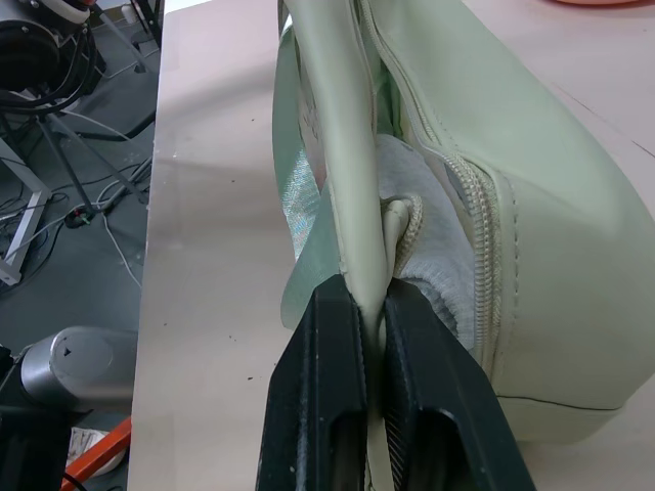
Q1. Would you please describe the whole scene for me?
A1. A dark gripper is pinching the edge of an open, pale green zippered bag on a light-coloured tabletop. Soft grey fabric can be seen inside the bag. To the left, beyond the table edge, there is a grey floor with cables, metal legs and some equipment.

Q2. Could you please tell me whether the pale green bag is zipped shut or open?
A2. It is unzipped and open.

Q3. In this picture, how far from the camera is the zipper teeth seen at (481, 235)?
A3. 78 mm

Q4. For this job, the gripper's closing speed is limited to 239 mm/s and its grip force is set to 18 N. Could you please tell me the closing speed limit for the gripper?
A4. 239 mm/s

Q5. I'd like the distance from the camera to the spot at pixel (118, 378).
A5. 405 mm

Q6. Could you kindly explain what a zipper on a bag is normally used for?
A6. It is used to open and close the bag so that its contents stay inside.

